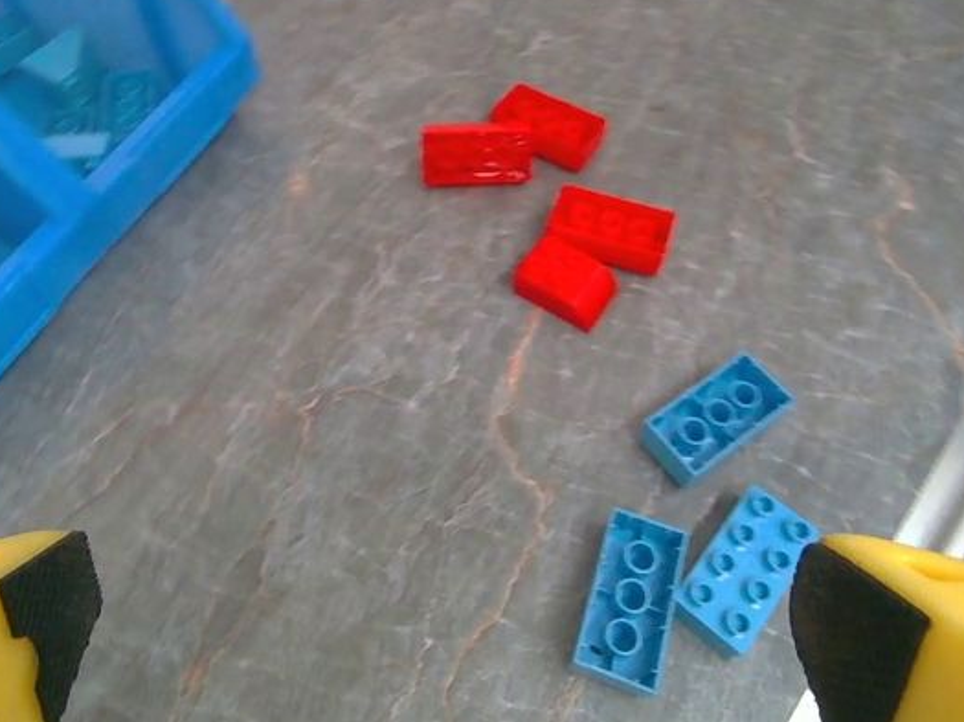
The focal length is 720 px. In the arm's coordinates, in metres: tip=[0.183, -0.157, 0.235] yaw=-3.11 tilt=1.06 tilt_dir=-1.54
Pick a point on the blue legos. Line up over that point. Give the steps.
Blue legos: at (744, 570)
Where the gripper would land: (452, 719)
Error right in the image ~ 0.119 m
Error up in the image ~ 0.050 m
Image right, in the arm's axes = (cos(yaw), sin(yaw)) = (cos(-3.11), sin(-3.11)) = (-1.000, -0.032)
Image up, in the arm's axes = (-sin(yaw), cos(yaw)) = (0.032, -1.000)
Move = error right * image right + error up * image up = 0.119 * (-1.000, -0.032) + 0.050 * (0.032, -1.000) = (-0.117, -0.054) m
Goal = tip + move = (0.183, -0.157) + (-0.117, -0.054) = (0.066, -0.211) m
Length of the move = sqrt((-0.117)**2 + (-0.054)**2) = 0.129 m
Lined up already (within 0.02 m)? 0.129 >= 0.02, so no
